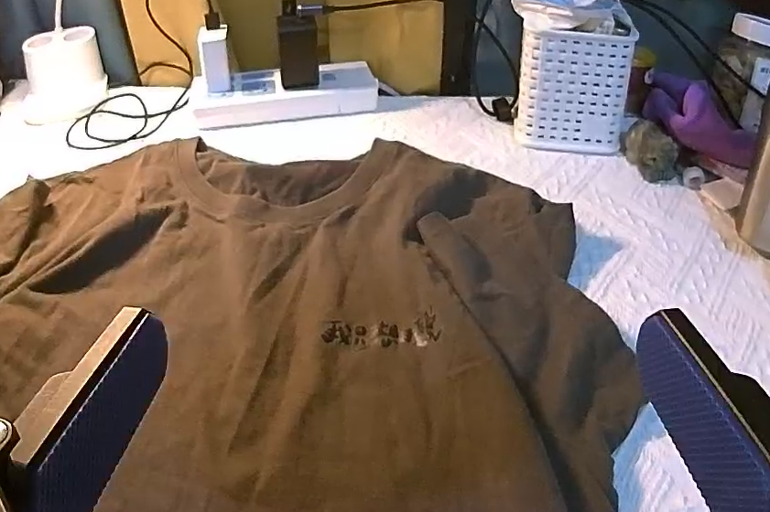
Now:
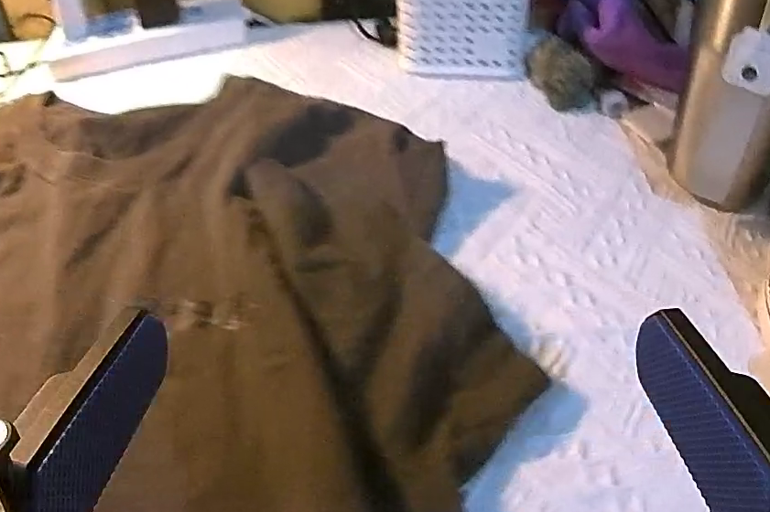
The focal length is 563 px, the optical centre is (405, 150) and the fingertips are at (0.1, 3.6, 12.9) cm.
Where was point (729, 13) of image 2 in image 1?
out of view
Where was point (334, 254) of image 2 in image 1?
[497, 289]
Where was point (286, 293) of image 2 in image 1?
[469, 316]
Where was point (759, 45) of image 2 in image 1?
out of view
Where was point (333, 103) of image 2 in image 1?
[471, 168]
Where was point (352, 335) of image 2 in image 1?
[519, 349]
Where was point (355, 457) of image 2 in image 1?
[534, 438]
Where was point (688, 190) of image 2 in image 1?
[753, 246]
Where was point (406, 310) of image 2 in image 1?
[555, 331]
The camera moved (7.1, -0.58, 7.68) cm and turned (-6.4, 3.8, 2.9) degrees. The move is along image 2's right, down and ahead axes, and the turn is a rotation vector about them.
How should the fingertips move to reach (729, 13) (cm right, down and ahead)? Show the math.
Same point in image 1: out of view, so can't triangulate
Depth by eye ≈ 24.0 cm
Right of the camera ≈ 16.1 cm
Down from the camera ≈ -6.8 cm
Offset = (right, down, depth) - fingertips = (16.1, -6.8, 24.0) - (0.1, 3.6, 12.9) = (16.0, -10.4, 11.1) cm
Between the fingers? no
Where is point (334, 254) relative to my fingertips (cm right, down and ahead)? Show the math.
Same point in image 1: (497, 289)
Lens distortion: small
With the camera's turn undone = (497, 289) rotated by (6.4, -3.8, -2.9) degrees = (463, 219)
Shift in x = 463 - 334 = 129 px
Pixels from centre = 463 - 405 = 58 px
Depth = (focal length * move right - pixels from centre * move ahead) / shift = (563 * 7.1 - 58 * 7.68) / 129 = (3997.3 - 445.44) / 129 = 3551.86 / 129 = 27.5 cm
Right of the camera = (x - centre x) * depth / focal length = (334 - 405) * 27.5 / 563 = -3.5 cm
Down from the camera = (y - centre y) * depth / focal length = (254 - 150) * 27.5 / 563 = 5.1 cm
Offset = (right, down, depth) - fingertips = (-3.5, 5.1, 27.5) - (0.1, 3.6, 12.9) = (-3.6, 1.5, 14.6) cm
Between the fingers? no
